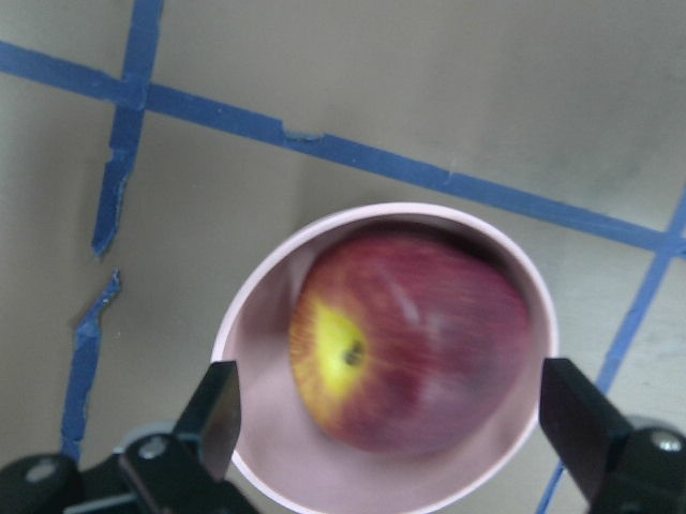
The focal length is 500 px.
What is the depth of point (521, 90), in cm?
20.3
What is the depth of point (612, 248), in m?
0.23
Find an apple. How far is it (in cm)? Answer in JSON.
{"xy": [408, 331], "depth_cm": 17.4}
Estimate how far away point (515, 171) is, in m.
0.21
